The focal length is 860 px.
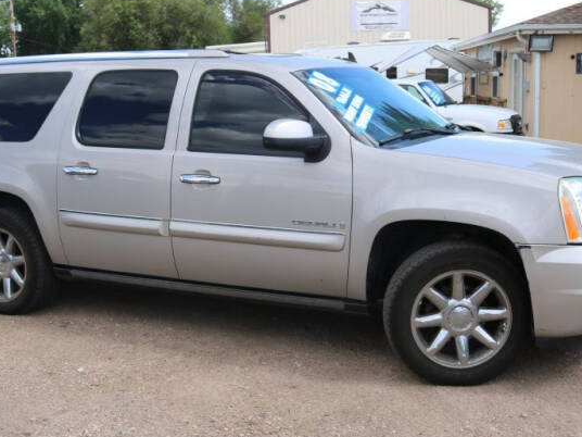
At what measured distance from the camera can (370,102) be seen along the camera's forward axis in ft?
17.4

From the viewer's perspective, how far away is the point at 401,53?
27444mm

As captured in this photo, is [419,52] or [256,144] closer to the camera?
[256,144]

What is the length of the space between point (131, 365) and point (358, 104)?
2.05m

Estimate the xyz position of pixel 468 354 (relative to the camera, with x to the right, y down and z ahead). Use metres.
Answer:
(0.94, 0.72, 4.60)

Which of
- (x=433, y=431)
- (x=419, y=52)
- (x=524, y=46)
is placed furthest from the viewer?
(x=419, y=52)

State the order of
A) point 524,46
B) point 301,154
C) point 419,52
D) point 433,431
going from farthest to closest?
point 419,52 → point 524,46 → point 301,154 → point 433,431

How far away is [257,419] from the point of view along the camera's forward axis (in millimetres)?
4257

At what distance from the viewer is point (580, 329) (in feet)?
14.4

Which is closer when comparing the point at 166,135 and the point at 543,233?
the point at 543,233

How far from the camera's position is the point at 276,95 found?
506cm

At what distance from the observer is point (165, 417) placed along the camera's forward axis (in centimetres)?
427

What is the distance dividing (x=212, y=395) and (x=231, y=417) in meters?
0.34

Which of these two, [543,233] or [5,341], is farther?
[5,341]

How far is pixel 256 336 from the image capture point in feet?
18.3

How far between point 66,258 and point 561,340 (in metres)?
3.22

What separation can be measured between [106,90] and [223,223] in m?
1.31

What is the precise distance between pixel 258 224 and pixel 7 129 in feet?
7.11

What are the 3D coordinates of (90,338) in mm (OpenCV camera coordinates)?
(-1307, 783, 5621)

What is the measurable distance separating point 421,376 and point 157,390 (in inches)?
55.8

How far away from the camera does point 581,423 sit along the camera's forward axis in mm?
4161

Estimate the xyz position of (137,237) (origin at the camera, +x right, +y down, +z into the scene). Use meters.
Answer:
(-0.97, 0.12, 5.41)

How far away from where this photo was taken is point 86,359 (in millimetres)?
5206
